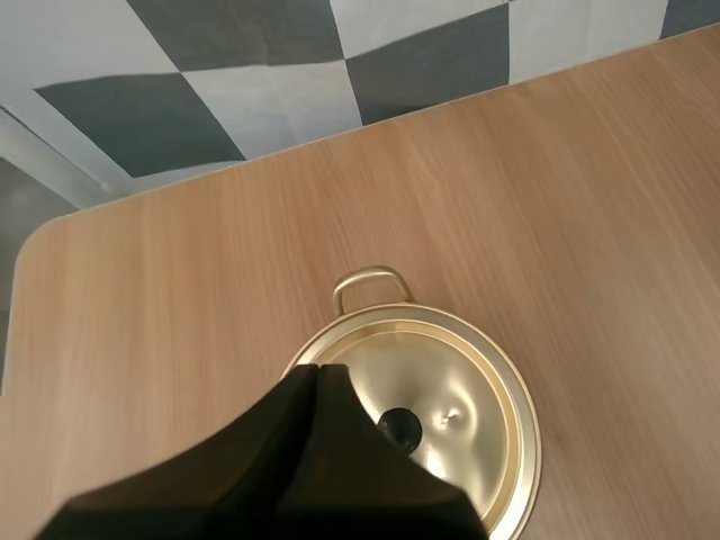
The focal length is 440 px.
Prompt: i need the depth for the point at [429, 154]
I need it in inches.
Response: 16.9 inches

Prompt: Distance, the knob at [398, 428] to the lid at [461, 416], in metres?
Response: 0.059 metres

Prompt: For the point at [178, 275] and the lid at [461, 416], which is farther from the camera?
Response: the point at [178, 275]

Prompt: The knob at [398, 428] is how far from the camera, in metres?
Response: 0.256 metres

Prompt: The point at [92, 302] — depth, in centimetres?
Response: 42.6 centimetres

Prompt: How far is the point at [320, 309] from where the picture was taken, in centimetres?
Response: 38.5 centimetres

